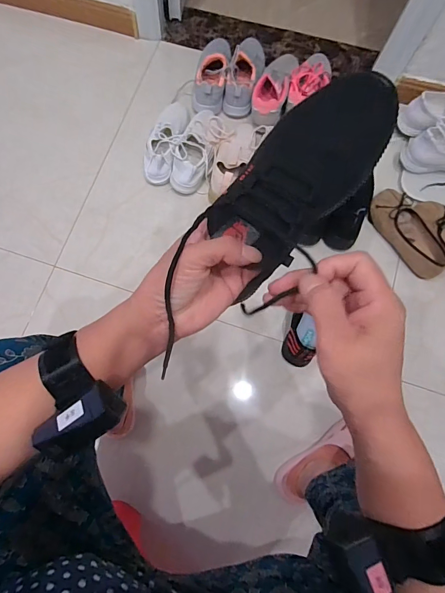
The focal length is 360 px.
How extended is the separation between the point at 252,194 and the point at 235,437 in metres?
0.626

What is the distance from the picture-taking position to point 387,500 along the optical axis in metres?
0.261

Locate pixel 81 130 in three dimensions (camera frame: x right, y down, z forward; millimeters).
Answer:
(-399, -466, 984)

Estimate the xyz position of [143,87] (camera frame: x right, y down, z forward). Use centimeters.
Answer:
(-23.2, -60.5, 102.9)

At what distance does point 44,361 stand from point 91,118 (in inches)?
36.56

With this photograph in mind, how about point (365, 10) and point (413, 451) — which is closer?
point (413, 451)

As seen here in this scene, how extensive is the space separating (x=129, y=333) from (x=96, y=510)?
26.2 cm

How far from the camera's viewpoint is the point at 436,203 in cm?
93.8

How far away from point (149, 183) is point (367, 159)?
29.51 inches

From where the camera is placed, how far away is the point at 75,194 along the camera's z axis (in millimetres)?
920

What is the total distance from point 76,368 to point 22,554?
243mm

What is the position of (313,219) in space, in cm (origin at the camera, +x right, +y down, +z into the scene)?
(7.3, -6.3, 30.6)

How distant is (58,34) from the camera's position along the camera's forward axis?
1.051 metres

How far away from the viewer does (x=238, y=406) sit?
810 millimetres

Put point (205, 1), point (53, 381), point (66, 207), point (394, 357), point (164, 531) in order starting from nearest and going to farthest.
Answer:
1. point (394, 357)
2. point (53, 381)
3. point (164, 531)
4. point (66, 207)
5. point (205, 1)

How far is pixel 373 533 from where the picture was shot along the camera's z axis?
0.263m

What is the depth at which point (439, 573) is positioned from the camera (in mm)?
246

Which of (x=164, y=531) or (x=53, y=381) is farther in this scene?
(x=164, y=531)

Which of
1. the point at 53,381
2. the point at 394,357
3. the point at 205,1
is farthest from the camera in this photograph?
the point at 205,1

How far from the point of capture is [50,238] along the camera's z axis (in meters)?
0.885

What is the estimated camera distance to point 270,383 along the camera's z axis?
0.817 meters

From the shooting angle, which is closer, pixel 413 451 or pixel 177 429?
pixel 413 451

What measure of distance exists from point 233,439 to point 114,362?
0.578m
